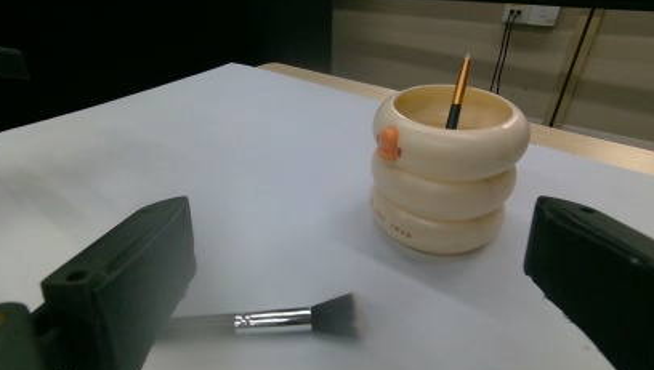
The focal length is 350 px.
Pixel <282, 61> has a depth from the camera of 124.5 centimetres.
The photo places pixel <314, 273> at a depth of 24.6 centimetres.
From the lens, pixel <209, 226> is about 29.0 centimetres away.
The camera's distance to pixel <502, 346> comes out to 19.5 centimetres.
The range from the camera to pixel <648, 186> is 31.0 centimetres.
